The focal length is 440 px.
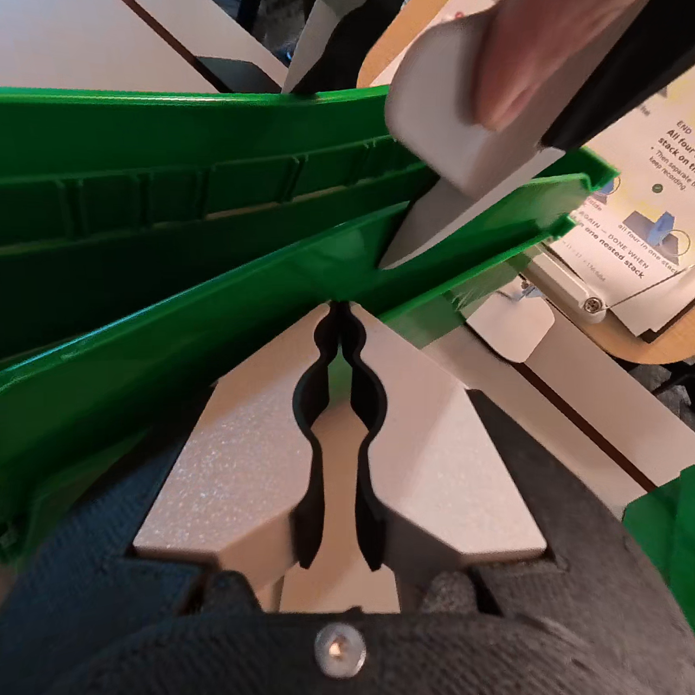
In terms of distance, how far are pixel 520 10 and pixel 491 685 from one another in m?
0.107

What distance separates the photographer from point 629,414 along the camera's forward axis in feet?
1.539

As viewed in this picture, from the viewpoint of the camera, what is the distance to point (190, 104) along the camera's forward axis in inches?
5.54

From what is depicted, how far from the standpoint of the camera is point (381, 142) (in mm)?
230

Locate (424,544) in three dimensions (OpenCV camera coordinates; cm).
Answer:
(1.1, 3.0, 6.6)

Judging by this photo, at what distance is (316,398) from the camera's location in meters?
0.105

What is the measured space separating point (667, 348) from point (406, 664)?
13.90 inches

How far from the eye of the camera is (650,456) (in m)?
0.437

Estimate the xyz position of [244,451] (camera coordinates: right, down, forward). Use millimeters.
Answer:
(-19, 19, 79)

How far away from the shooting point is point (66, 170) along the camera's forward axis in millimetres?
131

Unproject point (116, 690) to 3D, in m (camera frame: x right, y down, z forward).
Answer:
(-0.025, 0.036, 0.046)

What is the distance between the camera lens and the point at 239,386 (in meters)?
0.094

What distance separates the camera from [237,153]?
0.552 ft

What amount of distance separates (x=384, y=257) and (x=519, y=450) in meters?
0.088

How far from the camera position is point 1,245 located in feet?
0.443

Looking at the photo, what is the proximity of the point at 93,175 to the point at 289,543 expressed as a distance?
0.131 metres
